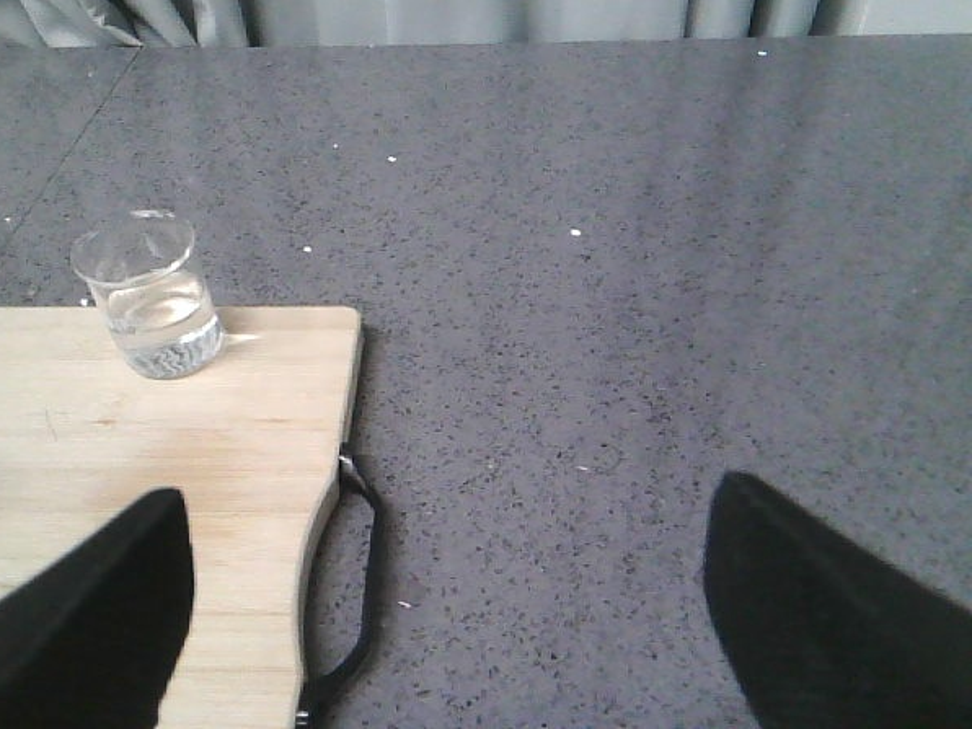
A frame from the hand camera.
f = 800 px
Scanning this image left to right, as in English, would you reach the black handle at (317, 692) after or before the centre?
before

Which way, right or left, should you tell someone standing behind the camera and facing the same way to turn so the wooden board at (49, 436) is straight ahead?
left

